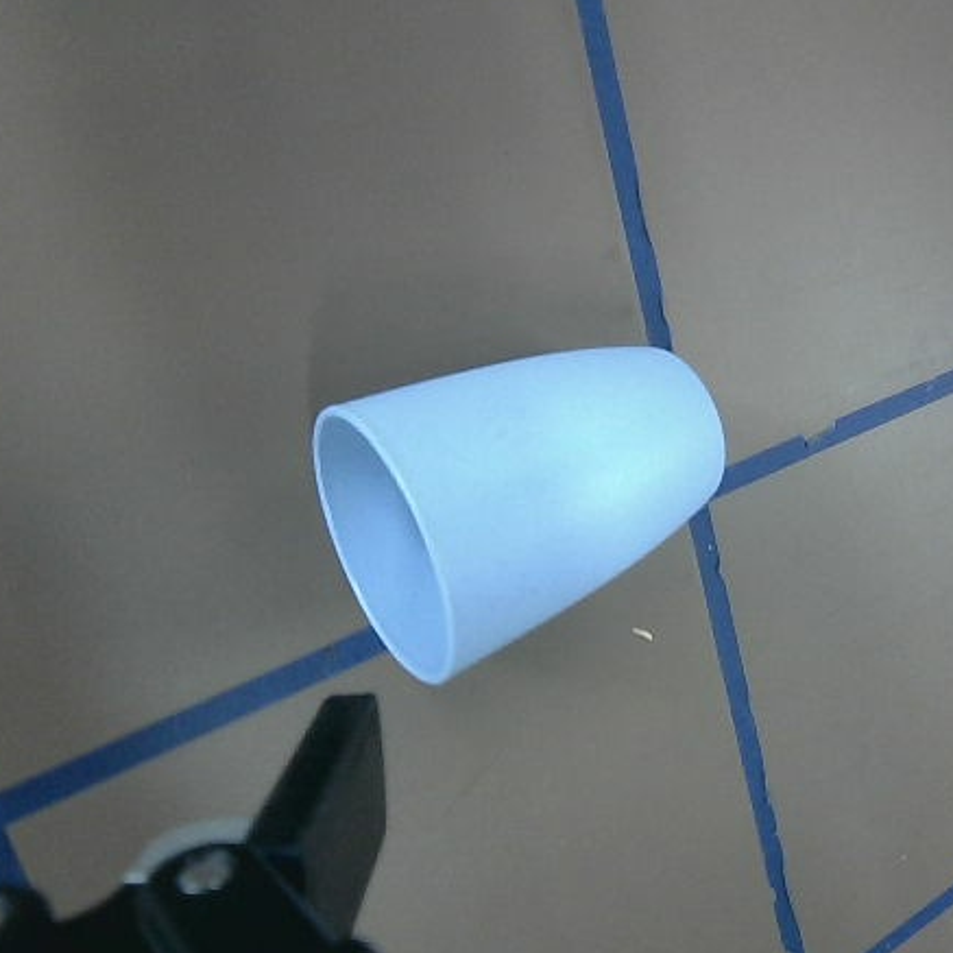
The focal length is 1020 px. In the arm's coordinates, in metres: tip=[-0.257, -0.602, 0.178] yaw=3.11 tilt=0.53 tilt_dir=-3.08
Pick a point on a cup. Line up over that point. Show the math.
Cup: pixel (491, 491)
Where the gripper would land: (459, 571)
Offset right in the image ≈ 0.010 m
Offset up in the image ≈ 0.017 m
Image right, in the arm's axes = (cos(yaw), sin(yaw)) = (cos(3.11), sin(3.11)) = (-1.000, 0.032)
Image up, in the arm's axes = (-sin(yaw), cos(yaw)) = (-0.032, -1.000)
Move = offset right × image right + offset up × image up = 0.010 × (-1.000, 0.032) + 0.017 × (-0.032, -1.000) = (-0.011, -0.017) m
New position = tip + move = (-0.257, -0.602) + (-0.011, -0.017) = (-0.268, -0.619) m
Length of the move = √((-0.011)² + (-0.017)²) = 0.02025 m
Lined up to begin with (within 0.02 m)? 0.02025 ≥ 0.02, so no
